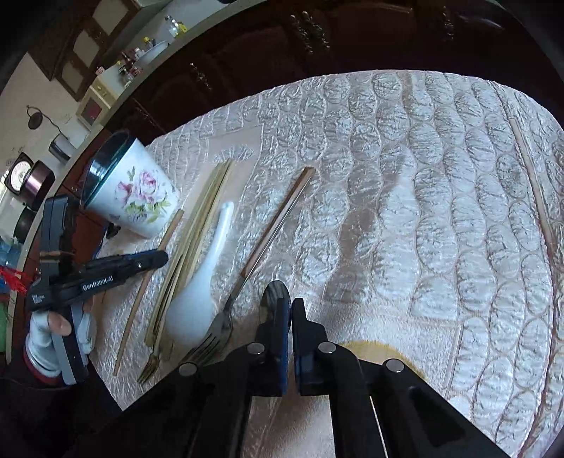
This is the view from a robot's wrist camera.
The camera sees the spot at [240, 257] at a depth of 0.178 metres.
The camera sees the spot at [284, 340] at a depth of 0.087 metres.
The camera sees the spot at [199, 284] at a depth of 0.178 metres.
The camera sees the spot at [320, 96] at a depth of 0.189 metres.
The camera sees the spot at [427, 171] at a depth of 0.138 metres.
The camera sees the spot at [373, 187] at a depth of 0.157 metres.
